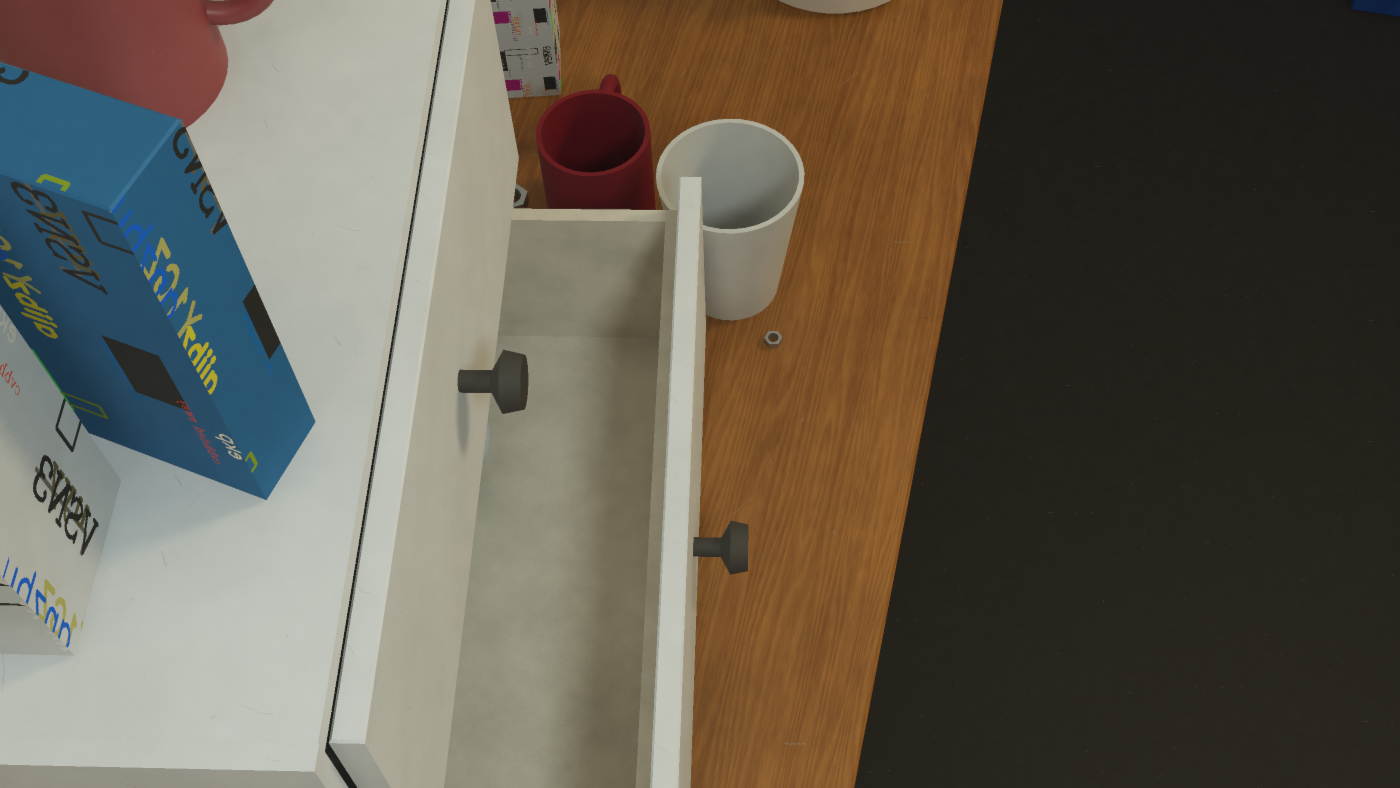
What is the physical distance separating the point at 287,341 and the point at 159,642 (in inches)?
4.88

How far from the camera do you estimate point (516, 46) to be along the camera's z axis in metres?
1.038

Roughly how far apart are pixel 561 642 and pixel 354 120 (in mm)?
329

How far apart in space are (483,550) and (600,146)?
288 millimetres

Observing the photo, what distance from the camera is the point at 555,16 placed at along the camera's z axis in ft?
3.518

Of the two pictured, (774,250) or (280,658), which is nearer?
(280,658)

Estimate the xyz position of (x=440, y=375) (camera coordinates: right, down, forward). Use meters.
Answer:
(-0.105, -0.007, 0.633)

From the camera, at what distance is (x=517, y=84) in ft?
3.506

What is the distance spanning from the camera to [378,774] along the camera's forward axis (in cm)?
54.2

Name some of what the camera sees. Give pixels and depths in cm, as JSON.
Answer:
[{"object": "cup", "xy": [737, 198], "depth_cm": 97.3}]

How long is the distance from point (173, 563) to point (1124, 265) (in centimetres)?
166.0

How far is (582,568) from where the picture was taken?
87.5 centimetres

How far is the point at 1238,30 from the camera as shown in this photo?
223.0 cm

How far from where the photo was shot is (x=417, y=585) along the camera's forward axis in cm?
59.5

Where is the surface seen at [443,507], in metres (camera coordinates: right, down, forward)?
(-0.105, 0.047, 0.643)

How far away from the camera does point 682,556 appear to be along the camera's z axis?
28.39 inches

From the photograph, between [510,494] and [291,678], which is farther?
[510,494]

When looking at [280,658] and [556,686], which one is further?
[556,686]
